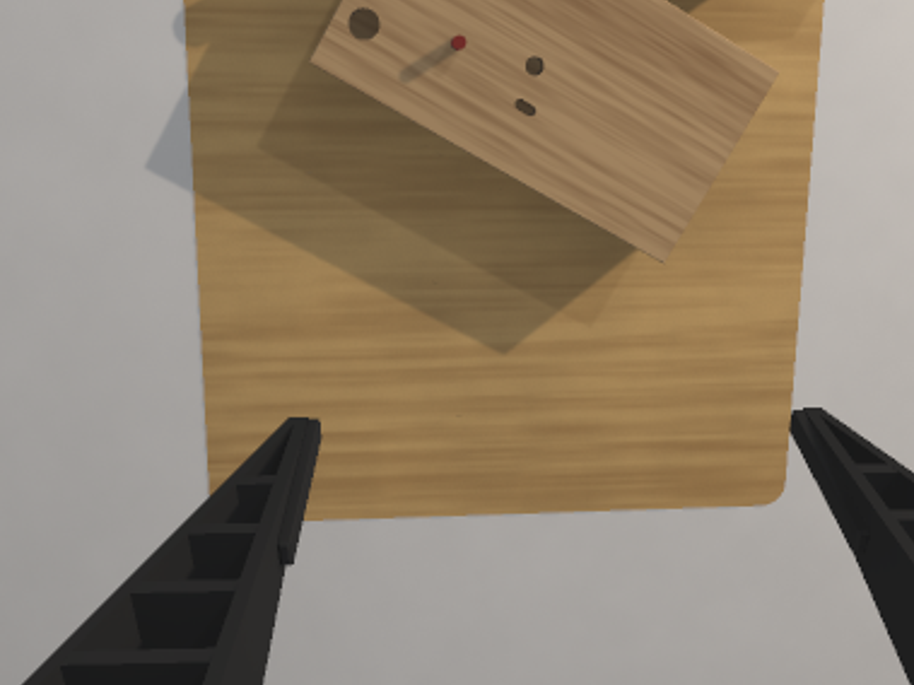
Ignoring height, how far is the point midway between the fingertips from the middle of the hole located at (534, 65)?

about 6.5 centimetres

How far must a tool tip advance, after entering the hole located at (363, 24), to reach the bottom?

about 1.1 centimetres

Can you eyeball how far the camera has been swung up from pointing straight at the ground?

about 17 degrees

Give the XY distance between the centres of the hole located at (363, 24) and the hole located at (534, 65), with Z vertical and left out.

about 6.2 centimetres

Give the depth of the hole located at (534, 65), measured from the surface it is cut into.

about 0.9 centimetres

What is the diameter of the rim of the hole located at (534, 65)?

about 0.7 centimetres

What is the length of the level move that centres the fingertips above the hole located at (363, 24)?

about 8.4 centimetres

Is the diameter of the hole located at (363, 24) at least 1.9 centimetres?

no

